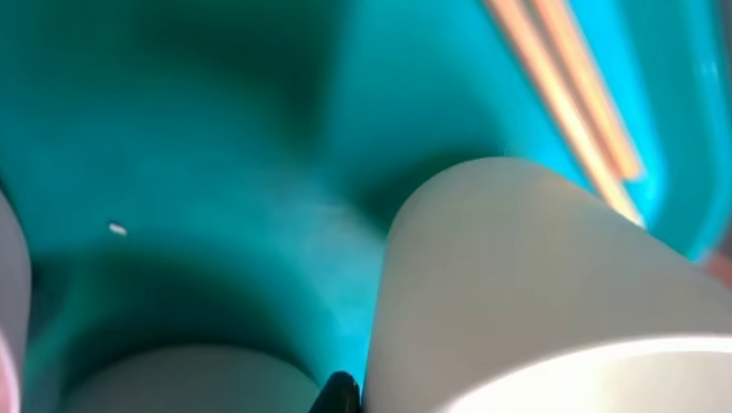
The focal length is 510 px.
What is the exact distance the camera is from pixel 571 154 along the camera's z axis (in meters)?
0.16

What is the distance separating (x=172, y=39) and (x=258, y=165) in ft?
0.12

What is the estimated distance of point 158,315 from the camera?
0.508 ft

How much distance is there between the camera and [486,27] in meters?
0.13

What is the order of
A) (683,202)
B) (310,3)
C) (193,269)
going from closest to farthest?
(310,3), (193,269), (683,202)

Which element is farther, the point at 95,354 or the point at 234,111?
the point at 95,354

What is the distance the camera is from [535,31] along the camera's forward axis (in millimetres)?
134

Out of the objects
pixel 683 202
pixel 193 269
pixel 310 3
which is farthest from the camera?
pixel 683 202

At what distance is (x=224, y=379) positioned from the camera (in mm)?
146

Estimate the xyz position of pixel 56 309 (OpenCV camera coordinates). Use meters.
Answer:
(-0.091, 0.030, 0.146)

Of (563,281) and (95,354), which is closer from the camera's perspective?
(563,281)

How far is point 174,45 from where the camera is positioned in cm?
11.8

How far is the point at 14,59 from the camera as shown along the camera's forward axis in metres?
0.11

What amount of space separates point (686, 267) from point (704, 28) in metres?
0.08

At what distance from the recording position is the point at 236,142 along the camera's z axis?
0.13 metres

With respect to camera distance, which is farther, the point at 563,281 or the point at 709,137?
the point at 709,137

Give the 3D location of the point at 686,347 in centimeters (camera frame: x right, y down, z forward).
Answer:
(3.9, 1.7, 6.1)

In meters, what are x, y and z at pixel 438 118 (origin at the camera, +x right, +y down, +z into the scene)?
(0.020, -0.024, 0.142)

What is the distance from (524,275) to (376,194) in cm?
7.5

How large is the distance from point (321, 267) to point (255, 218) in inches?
1.09

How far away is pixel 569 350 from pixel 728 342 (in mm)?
19

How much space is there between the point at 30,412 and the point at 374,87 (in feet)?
0.50

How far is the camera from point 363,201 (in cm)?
15.0
